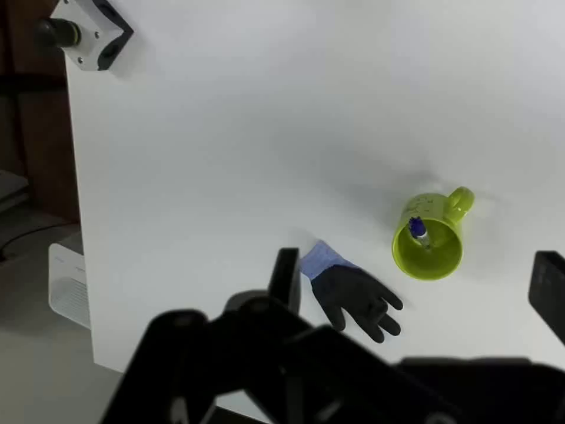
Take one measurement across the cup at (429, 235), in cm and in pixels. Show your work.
Real size ≈ 11.8 cm
Edges: (421, 279), (438, 193)
Apparent size = √((438 − 421)² + (279 − 193)²) = 88 px
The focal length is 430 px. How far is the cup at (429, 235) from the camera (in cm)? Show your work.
Distance = focal length × real size ÷ apparent size = 430 × 11.8 ÷ 88 = 57.7 cm
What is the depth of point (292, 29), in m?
0.566
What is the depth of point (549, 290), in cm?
14.6
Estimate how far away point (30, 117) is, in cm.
184.5
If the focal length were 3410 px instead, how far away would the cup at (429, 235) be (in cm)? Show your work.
Distance = focal length × real size ÷ apparent size = 3410 × 11.8 ÷ 88 = 457.2 cm
